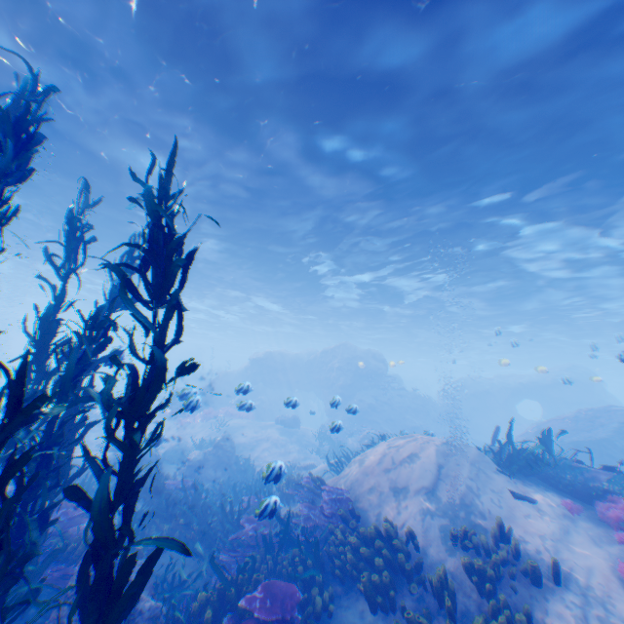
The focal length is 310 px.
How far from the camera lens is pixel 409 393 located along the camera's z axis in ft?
95.6

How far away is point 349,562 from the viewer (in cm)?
683

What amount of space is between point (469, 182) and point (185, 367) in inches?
477

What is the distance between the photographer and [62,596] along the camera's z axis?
5559mm

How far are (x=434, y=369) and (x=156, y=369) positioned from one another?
71.5 meters

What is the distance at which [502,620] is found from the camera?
511 cm

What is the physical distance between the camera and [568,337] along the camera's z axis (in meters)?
31.4

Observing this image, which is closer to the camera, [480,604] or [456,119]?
[480,604]

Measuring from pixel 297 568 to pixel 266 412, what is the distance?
23.1 m

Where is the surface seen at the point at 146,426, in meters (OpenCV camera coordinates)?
(-1.84, 1.28, 3.47)

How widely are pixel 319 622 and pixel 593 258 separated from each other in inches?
763

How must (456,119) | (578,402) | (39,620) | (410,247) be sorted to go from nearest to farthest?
(39,620) → (456,119) → (410,247) → (578,402)

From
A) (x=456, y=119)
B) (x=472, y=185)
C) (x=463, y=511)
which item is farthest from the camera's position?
(x=472, y=185)

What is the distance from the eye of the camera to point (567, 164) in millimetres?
10250

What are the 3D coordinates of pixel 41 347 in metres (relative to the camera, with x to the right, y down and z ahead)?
(-4.74, 0.62, 5.47)

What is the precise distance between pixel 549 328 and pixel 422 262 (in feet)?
62.5

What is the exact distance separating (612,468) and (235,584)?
9.98 m

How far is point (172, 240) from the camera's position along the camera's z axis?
13.2 ft

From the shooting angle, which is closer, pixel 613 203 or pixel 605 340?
pixel 613 203

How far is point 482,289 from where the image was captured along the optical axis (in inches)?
840

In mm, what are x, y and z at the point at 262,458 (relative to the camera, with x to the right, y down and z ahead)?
(-3023, 9009, 19156)

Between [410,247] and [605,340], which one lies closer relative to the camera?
[410,247]

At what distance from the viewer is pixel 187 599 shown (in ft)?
20.2
